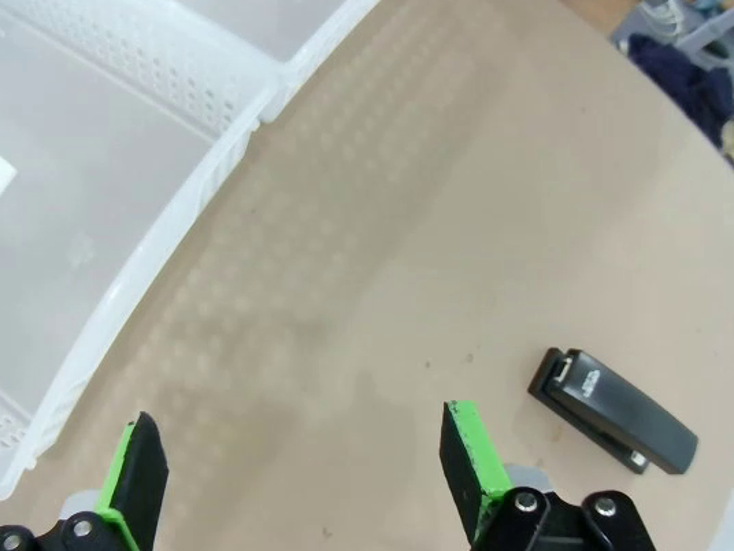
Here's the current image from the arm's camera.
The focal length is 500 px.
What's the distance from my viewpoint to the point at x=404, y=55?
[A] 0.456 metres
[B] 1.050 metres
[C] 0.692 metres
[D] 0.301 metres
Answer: D
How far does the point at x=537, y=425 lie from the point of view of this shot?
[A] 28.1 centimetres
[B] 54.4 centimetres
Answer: A
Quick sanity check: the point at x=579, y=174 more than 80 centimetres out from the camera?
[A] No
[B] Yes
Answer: A
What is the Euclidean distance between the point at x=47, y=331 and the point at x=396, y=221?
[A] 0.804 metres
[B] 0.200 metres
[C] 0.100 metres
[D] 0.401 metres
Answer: B
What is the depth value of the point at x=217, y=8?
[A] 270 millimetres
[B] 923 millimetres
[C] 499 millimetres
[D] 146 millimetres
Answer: A
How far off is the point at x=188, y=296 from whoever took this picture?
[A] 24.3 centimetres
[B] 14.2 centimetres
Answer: A
